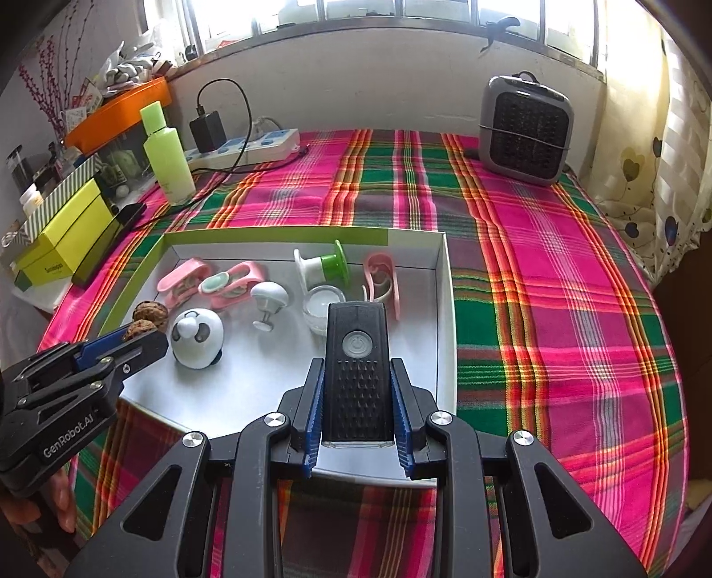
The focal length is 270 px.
| the surface at (x=478, y=272) distance to camera (mm) | 193 |
| the surface at (x=331, y=482) distance from lens (mm) | 117 |
| depth at the surface at (x=169, y=206) (mm) | 316 |
